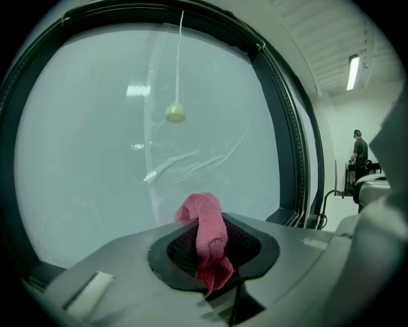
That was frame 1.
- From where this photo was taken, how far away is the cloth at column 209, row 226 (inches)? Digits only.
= 3.3
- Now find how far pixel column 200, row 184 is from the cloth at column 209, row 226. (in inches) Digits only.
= 3.3
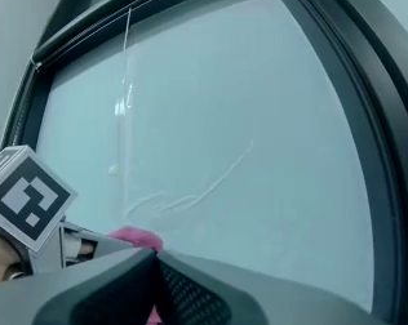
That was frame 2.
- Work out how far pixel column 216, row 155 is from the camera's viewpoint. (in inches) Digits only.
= 12.3
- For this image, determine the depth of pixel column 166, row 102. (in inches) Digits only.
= 14.4
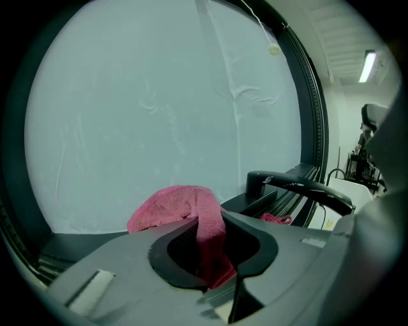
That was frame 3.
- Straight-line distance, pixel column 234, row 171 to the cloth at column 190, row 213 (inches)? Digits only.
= 3.8
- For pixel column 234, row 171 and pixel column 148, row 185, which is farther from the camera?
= pixel column 234, row 171
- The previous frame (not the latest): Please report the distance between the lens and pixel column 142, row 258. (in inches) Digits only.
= 3.6
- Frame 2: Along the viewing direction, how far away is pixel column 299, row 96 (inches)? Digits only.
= 11.9
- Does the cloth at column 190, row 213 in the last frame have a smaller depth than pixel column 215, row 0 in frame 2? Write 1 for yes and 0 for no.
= 1
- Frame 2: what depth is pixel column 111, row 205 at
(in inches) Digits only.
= 13.3
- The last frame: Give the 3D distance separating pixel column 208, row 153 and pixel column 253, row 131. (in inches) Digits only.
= 3.9
